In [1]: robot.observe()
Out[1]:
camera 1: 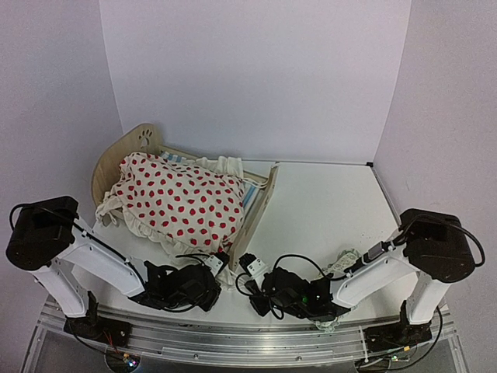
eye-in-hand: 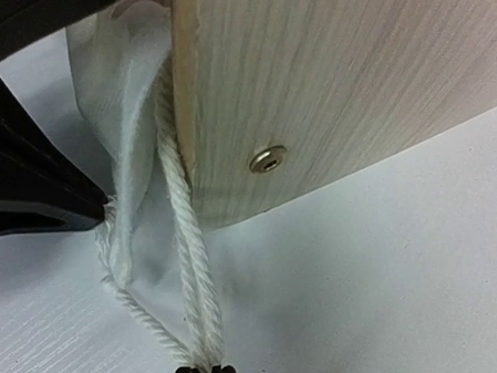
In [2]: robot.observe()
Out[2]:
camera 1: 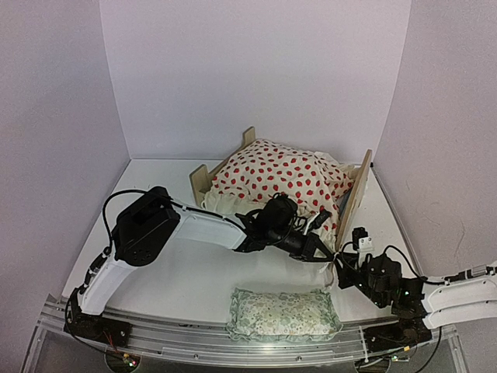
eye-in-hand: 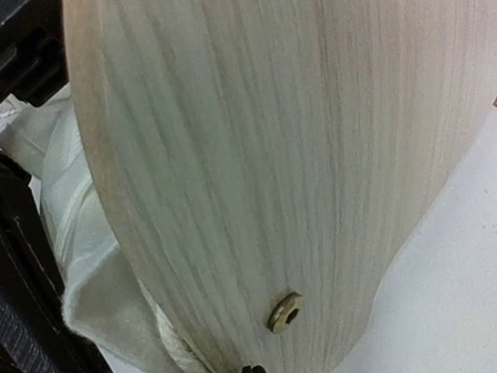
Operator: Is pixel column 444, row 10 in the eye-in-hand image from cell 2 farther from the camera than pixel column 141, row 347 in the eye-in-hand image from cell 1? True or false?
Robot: false
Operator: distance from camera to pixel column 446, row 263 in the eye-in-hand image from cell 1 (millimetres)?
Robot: 154
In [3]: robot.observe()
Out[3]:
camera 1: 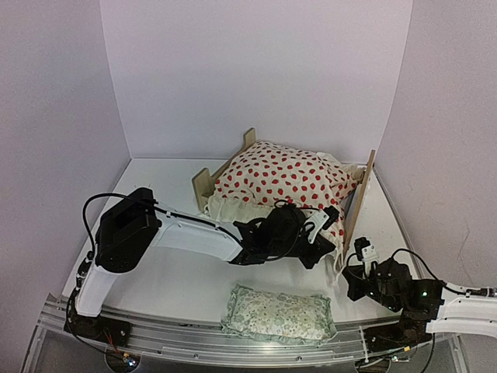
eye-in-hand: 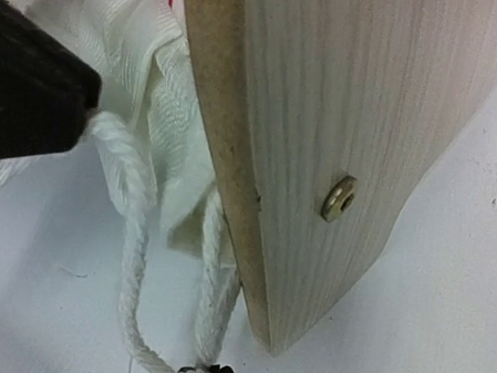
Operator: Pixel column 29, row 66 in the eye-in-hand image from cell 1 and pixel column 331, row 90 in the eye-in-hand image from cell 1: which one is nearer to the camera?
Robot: pixel column 331, row 90 in the eye-in-hand image from cell 1
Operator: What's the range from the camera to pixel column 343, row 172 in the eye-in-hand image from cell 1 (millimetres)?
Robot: 162
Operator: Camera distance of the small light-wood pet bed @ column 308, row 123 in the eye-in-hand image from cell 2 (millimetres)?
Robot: 71
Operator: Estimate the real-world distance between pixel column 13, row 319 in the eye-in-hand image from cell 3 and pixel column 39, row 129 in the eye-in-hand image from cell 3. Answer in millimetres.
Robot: 149
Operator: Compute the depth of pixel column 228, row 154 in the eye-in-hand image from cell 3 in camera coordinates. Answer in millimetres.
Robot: 54
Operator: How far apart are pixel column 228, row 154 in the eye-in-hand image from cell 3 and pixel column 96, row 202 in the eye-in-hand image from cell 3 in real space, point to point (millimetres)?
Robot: 171
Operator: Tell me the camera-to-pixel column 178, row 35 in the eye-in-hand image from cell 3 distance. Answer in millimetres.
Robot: 67
